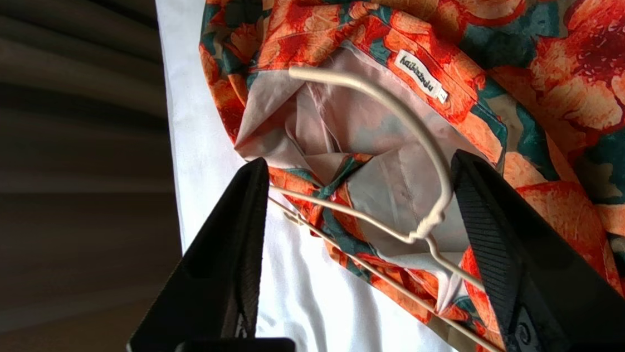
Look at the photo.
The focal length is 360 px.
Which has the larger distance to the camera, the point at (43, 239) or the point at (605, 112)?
the point at (43, 239)

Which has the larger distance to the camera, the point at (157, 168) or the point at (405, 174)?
the point at (157, 168)

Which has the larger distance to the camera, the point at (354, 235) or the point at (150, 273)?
the point at (150, 273)

